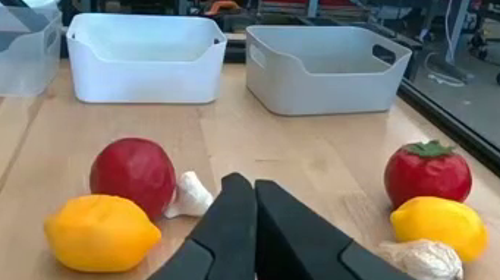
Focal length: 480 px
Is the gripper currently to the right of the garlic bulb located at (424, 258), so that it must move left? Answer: no
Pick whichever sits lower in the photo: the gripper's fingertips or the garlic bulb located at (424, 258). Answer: the garlic bulb located at (424, 258)
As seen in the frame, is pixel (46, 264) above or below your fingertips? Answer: below
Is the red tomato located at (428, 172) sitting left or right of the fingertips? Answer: right
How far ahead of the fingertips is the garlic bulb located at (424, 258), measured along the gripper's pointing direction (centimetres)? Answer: 16.4 centimetres
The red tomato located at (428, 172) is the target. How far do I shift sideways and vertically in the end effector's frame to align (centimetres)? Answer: right by 16.9 centimetres, down by 12.6 centimetres
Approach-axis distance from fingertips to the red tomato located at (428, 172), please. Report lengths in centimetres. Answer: 25.5 centimetres
